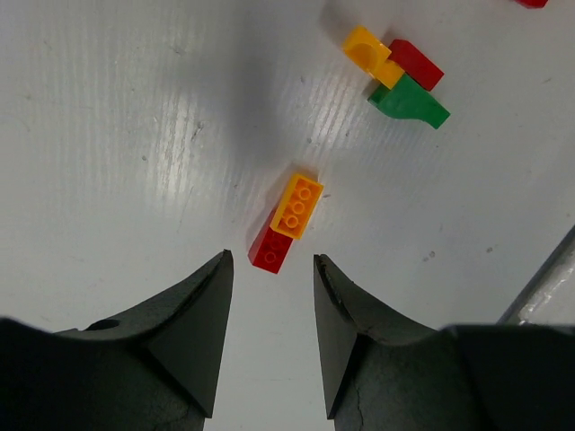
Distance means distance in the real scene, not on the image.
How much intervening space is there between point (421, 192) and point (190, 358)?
161 mm

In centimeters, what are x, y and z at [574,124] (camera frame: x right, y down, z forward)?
(15.7, -5.1, 18.9)

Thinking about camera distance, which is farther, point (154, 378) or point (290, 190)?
point (290, 190)

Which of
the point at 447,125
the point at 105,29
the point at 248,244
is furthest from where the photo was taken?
the point at 248,244

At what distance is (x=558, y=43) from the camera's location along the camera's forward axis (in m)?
0.167

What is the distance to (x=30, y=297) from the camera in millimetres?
218

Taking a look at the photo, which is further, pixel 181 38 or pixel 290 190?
pixel 290 190

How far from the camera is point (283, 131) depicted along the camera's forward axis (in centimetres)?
17.8

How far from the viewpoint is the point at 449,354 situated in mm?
35

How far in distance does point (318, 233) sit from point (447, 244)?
0.280 feet

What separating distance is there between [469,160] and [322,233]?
92 millimetres

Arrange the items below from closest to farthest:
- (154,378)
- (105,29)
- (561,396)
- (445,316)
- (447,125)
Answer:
(561,396) → (154,378) → (105,29) → (447,125) → (445,316)

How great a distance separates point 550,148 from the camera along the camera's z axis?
195 mm

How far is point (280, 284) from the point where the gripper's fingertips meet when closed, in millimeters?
83

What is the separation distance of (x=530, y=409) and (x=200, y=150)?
0.171 m

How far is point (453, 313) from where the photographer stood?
257mm

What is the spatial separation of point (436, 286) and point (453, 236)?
0.136 feet

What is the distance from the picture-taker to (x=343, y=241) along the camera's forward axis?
216 mm

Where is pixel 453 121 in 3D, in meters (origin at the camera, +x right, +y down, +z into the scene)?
(0.087, -0.050, 0.183)

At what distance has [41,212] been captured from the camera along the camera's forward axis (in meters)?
0.189

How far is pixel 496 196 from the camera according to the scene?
20.8 centimetres

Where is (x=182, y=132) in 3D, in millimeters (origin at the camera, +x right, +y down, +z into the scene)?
(-51, -42, 174)

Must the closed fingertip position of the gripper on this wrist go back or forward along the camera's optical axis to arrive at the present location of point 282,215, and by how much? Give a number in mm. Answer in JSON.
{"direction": "forward", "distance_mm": 36}

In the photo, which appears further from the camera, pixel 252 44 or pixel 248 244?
pixel 248 244

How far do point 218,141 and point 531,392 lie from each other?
16.7 cm

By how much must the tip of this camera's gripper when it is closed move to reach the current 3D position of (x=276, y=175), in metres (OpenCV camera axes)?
(0.000, -0.040, 0.041)

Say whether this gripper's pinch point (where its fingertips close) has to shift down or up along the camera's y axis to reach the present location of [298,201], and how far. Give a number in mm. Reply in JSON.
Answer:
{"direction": "up", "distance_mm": 26}
